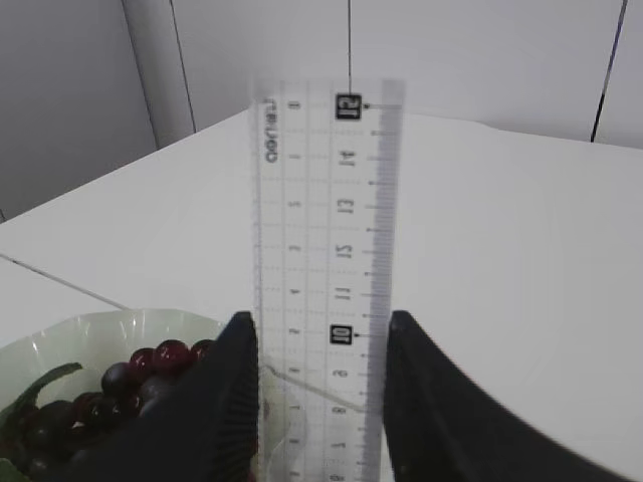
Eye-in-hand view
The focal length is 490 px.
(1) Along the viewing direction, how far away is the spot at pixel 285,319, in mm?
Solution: ~116 millimeters
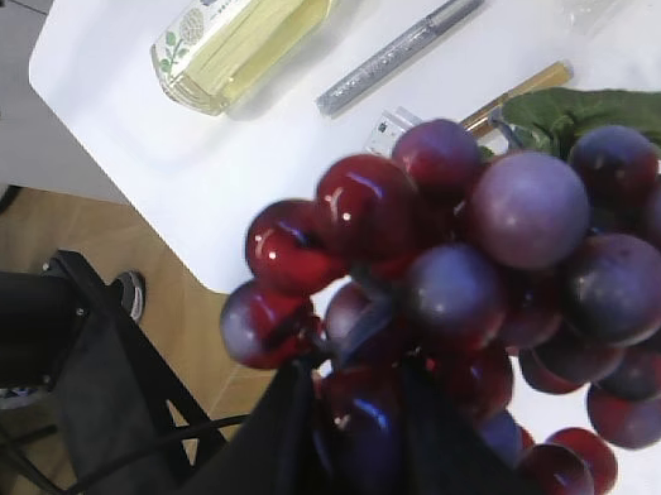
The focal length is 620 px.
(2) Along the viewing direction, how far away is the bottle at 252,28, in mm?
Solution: ~440 millimeters
